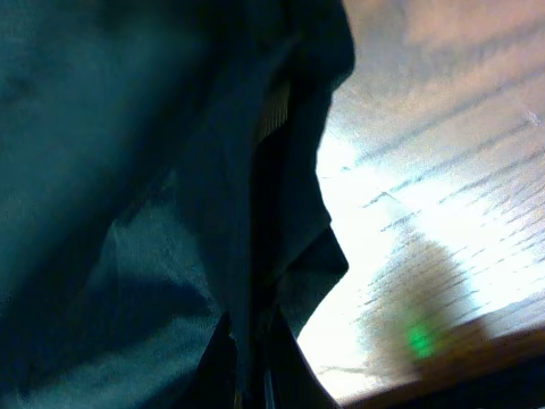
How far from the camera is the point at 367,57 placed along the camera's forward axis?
15.1 cm

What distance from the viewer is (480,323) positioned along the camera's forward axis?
8.19 inches

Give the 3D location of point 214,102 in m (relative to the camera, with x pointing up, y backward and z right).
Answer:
(0.046, -0.164, -0.026)

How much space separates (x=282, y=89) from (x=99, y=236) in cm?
12.6

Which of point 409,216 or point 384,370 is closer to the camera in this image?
point 409,216

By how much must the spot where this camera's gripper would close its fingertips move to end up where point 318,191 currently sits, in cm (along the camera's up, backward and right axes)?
(4.1, -8.2, 2.8)

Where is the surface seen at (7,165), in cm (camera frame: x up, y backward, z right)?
(2.0, -18.1, -13.7)

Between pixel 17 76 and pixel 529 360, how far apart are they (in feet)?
0.999

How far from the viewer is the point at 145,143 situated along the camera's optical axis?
0.570 feet

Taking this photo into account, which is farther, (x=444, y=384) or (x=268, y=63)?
(x=444, y=384)

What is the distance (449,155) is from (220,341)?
0.452 ft

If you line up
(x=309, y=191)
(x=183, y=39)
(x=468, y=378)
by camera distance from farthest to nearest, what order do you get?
1. (x=468, y=378)
2. (x=309, y=191)
3. (x=183, y=39)

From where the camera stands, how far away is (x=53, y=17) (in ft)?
0.484

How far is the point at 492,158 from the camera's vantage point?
16.6cm

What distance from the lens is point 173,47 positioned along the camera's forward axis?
0.496 ft

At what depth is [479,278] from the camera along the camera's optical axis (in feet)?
0.640

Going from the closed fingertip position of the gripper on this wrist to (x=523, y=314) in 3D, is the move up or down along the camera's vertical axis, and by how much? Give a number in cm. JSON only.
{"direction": "down", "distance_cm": 2.4}

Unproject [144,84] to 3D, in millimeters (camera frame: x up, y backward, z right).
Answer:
(53, -159, -57)

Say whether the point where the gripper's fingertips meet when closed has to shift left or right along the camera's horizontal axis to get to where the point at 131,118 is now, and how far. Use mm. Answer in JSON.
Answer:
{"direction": "left", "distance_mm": 60}

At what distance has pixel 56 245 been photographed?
0.665 ft

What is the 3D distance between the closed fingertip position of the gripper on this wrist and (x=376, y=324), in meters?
0.141

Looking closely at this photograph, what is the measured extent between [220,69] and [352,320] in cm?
15.3

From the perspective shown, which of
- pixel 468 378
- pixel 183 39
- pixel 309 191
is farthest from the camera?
pixel 468 378

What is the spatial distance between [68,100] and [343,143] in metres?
0.128

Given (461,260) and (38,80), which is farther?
(461,260)

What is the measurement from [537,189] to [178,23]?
0.172 metres

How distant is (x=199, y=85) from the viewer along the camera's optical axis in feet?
0.525
